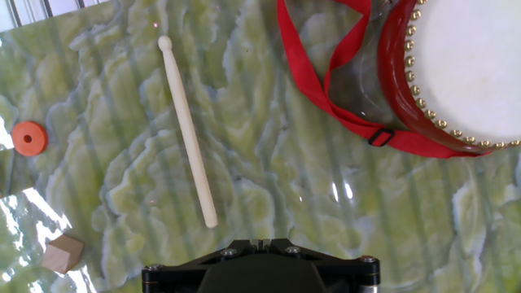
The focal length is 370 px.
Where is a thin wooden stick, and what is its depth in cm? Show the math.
Position in the image: (165, 41)
Edge pixels: (163, 36), (213, 226)
Span in pixels = √((213 − 163)² + (226 − 36)²) = 196 px
Real span ≈ 22.8 cm
Depth = focal length × real span / span in pixels = 370 × 22.8 / 196 = 43.0 cm
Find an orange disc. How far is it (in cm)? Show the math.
Position in the image: (29, 133)
Edge pixels: (12, 138), (47, 138)
Span in pixels = 47 − 12 = 35 px
Real span ≈ 4.3 cm
Depth = focal length × real span / span in pixels = 370 × 4.3 / 35 = 45.5 cm
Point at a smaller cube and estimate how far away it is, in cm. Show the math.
Position in the image: (62, 253)
Edge pixels: (56, 271), (68, 237)
Span in pixels = √((68 − 56)² + (271 − 237)²) = 36 px
Real span ≈ 4.2 cm
Depth = focal length × real span / span in pixels = 370 × 4.2 / 36 = 43.2 cm
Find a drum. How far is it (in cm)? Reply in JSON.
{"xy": [449, 45], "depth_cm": 30.4}
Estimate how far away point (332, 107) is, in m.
0.41
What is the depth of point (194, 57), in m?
0.43
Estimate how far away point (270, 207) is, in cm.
44.9
